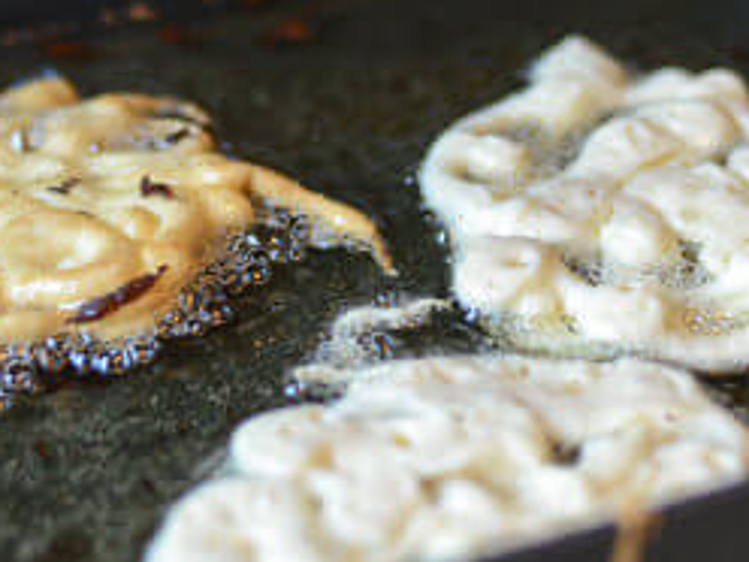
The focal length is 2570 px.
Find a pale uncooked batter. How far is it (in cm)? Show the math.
Location: (436, 478)
Endpoints: (146, 551), (720, 406)
Apparent span = sqrt((720 - 146)**2 + (551 - 406)**2) = 592 px
Real span ~ 10.5 cm
Depth = focal length * real span / apparent span = 2570 * 10.5 / 592 = 45.6 cm
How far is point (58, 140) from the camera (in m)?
0.552
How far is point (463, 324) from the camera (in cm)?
50.9
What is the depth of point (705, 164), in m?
0.543
